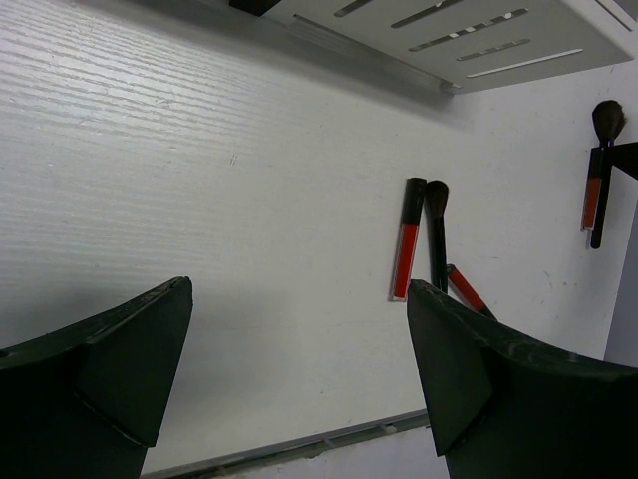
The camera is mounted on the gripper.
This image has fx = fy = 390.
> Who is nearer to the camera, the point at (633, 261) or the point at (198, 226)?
The point at (198, 226).
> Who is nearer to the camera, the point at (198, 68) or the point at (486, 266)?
The point at (198, 68).
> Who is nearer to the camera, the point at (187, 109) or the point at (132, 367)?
The point at (132, 367).
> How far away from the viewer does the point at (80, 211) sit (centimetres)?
Approximately 20.3 cm.
